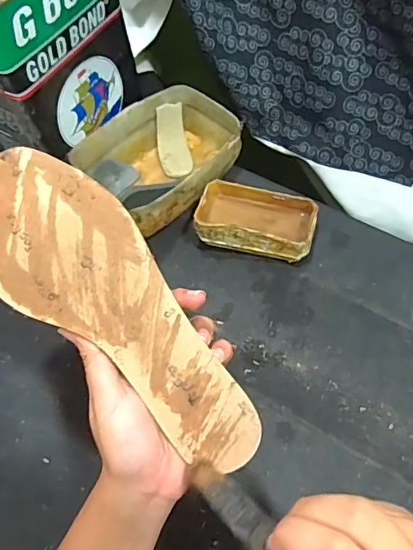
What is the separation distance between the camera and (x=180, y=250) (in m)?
0.582

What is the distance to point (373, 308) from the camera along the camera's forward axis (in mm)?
506

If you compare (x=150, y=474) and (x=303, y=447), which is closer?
(x=150, y=474)

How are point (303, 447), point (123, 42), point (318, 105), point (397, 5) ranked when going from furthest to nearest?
1. point (318, 105)
2. point (123, 42)
3. point (397, 5)
4. point (303, 447)

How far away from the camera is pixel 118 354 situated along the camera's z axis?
29.0cm

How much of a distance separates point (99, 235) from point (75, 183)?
0.036 m

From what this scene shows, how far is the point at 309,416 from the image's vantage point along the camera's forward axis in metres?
0.463

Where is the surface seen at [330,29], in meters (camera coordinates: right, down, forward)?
(0.146, -0.289, 0.564)

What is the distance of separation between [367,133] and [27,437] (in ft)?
1.709

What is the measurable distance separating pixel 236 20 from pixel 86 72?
21.3cm

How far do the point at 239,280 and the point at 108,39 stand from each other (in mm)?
298

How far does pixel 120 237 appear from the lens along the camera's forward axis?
0.957 ft

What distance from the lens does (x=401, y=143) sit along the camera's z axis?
609 millimetres

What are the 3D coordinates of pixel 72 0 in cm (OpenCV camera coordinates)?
(-12.4, -25.5, 45.5)

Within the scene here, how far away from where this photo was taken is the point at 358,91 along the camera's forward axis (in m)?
0.590

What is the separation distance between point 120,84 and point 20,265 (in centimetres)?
36.0

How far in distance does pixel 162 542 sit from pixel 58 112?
41.8cm

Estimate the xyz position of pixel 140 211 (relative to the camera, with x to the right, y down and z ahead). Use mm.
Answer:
(-66, -64, 497)

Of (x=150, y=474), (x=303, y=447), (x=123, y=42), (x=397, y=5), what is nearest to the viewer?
(x=150, y=474)

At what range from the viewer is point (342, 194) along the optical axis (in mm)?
672

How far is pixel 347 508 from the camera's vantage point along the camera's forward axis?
0.615 feet

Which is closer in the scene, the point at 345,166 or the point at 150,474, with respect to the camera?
the point at 150,474

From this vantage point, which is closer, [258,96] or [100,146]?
[100,146]
